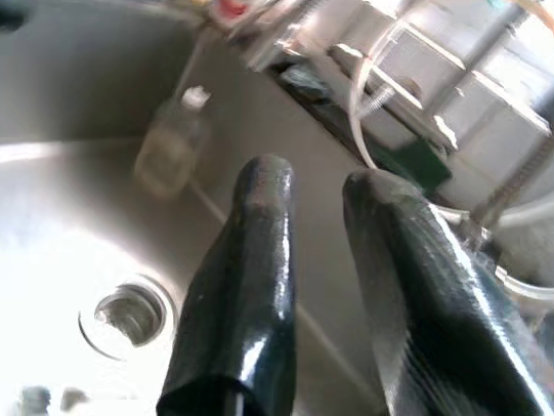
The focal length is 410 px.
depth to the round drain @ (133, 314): 18 in
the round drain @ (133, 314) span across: 4 in
